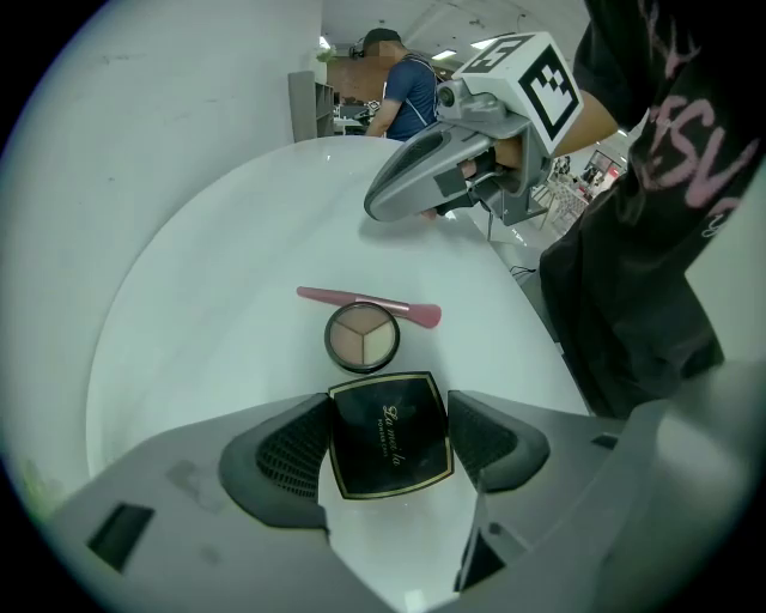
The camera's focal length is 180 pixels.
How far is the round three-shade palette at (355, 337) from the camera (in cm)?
11.3
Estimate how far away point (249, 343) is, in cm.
11.5
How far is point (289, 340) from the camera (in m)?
0.121
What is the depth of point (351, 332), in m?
0.114
